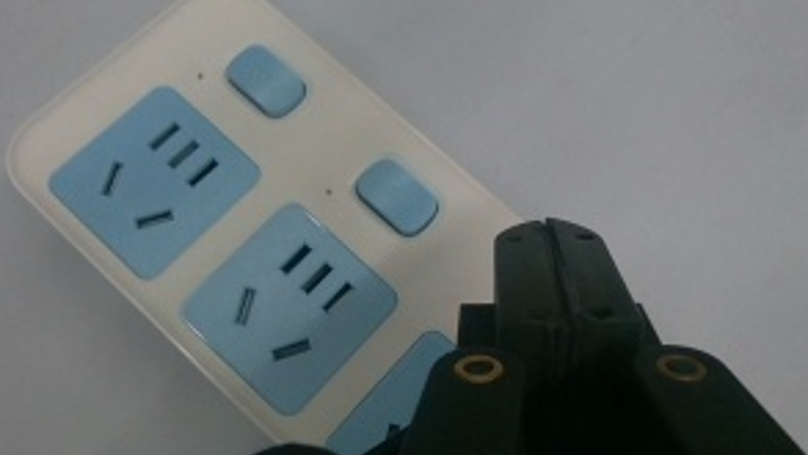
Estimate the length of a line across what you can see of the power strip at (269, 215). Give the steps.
Actual span ≈ 7.0 cm
Opposite edges: (162, 331), (378, 99)
Apparent span = √((378 - 162)² + (331 - 99)²) = 317 px
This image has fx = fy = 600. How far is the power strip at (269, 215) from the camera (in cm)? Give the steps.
Distance from the camera = focal length × actual span / apparent span = 600 × 7.0 / 317 = 13.2 cm
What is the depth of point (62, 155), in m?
0.132
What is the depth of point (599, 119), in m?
0.178
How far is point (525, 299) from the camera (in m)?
0.084
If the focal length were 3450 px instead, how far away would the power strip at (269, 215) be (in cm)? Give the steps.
Distance from the camera = focal length × actual span / apparent span = 3450 × 7.0 / 317 = 76.2 cm
